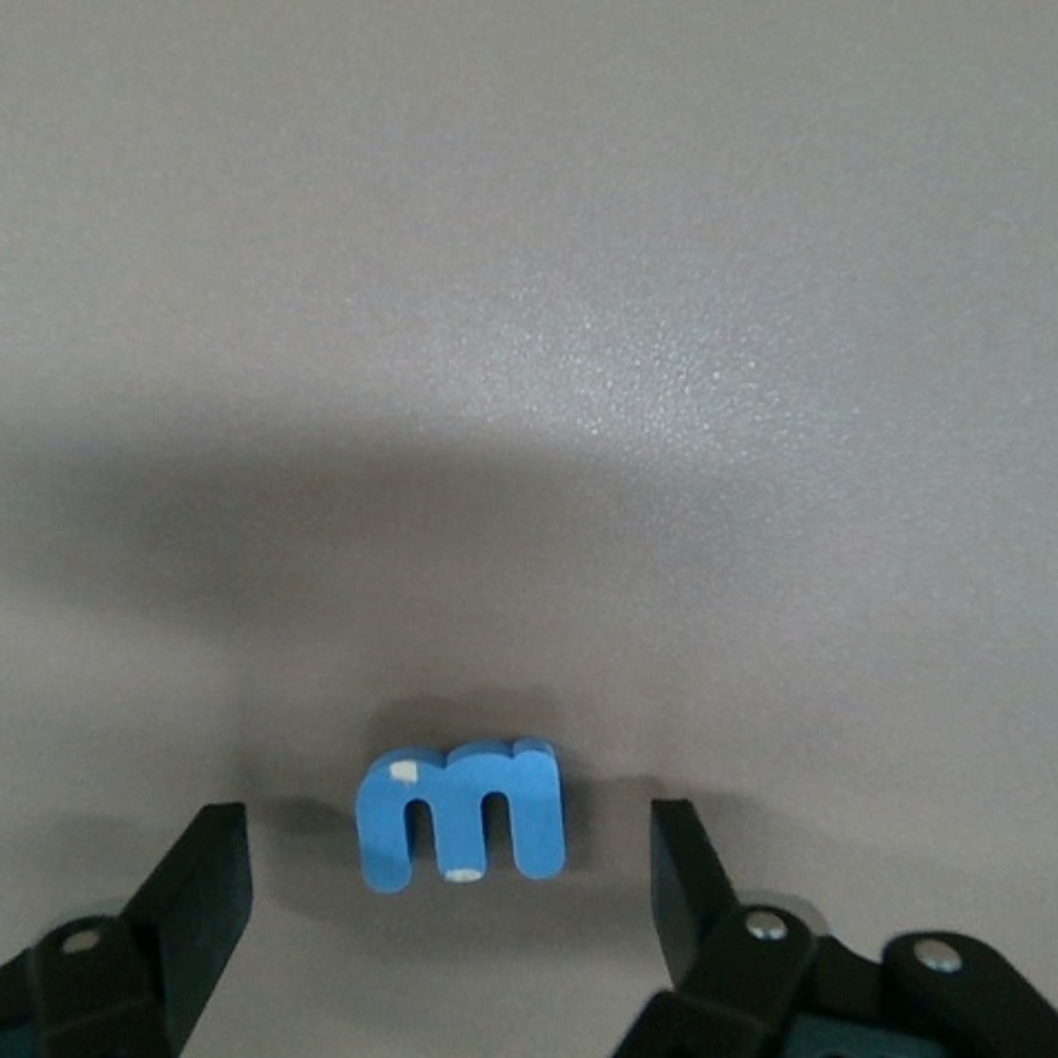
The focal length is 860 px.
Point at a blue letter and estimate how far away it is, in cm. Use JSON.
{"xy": [452, 784], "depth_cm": 14.8}
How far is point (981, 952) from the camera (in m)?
0.10
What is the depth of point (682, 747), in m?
0.16
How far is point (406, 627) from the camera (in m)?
0.15
